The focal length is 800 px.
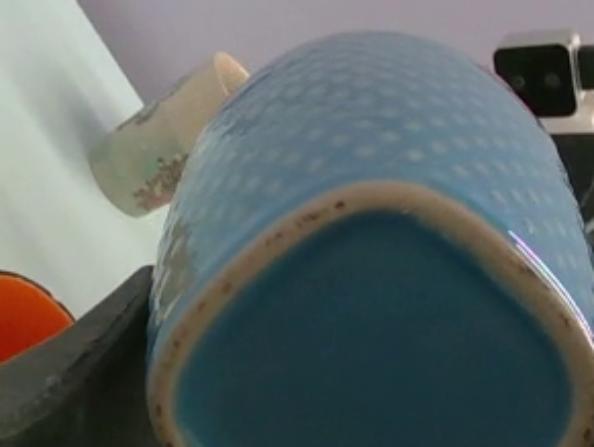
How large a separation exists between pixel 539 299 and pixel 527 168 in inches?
0.97

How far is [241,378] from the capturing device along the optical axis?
0.318 ft

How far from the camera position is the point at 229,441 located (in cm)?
10.0

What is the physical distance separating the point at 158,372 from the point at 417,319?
0.104 feet

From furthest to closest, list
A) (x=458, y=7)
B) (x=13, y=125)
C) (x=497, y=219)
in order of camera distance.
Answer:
(x=458, y=7), (x=13, y=125), (x=497, y=219)

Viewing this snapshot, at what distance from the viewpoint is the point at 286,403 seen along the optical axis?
0.320 ft

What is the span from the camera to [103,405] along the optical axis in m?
0.11

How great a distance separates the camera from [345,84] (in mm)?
116

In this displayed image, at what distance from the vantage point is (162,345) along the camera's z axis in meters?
0.10

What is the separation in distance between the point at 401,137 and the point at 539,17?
766 mm

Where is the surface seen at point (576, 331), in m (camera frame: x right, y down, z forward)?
(0.033, 0.013, 0.092)

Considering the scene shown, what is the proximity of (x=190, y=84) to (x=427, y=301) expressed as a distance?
0.59 meters

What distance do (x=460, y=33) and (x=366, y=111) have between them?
75.1cm

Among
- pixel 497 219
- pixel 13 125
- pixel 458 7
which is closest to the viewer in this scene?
pixel 497 219

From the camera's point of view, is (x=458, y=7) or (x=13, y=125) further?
(x=458, y=7)

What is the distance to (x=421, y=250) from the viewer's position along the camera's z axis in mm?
90

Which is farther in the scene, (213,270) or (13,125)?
(13,125)

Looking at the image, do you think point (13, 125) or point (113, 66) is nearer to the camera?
point (13, 125)

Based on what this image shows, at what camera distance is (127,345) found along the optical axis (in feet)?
0.39

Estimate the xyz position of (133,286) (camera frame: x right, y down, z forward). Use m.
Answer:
(-0.027, 0.011, 0.140)

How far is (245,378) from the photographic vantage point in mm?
97

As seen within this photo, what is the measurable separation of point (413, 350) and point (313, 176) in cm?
2.4

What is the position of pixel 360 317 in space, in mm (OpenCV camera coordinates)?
(8, 11, 93)
